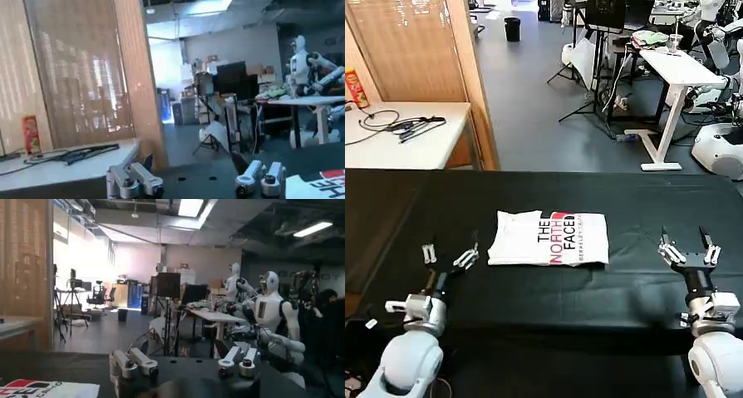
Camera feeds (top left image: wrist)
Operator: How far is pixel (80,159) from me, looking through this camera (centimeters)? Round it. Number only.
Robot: 88
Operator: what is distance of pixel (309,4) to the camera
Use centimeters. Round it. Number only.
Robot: 662
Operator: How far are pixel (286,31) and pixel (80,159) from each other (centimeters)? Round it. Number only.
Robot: 798
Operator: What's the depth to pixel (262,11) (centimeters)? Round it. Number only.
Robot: 628
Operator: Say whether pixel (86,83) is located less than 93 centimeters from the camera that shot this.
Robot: no
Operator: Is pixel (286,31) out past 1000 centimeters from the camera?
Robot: no
